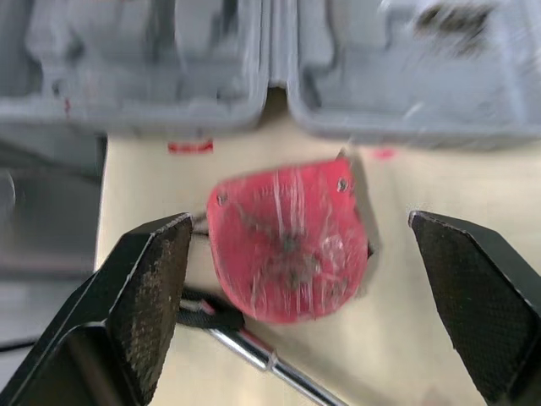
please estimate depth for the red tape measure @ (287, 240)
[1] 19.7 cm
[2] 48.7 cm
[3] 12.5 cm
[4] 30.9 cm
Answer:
[3]
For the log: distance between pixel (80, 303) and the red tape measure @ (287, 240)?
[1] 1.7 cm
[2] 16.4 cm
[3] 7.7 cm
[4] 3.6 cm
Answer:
[3]
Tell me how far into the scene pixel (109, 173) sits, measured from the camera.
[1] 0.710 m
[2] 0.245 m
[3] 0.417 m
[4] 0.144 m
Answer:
[4]
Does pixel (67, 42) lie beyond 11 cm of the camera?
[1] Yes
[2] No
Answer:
[1]
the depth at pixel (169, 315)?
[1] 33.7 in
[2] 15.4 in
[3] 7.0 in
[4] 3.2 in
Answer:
[4]
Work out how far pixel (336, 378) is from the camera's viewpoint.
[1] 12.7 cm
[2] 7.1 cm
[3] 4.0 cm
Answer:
[1]
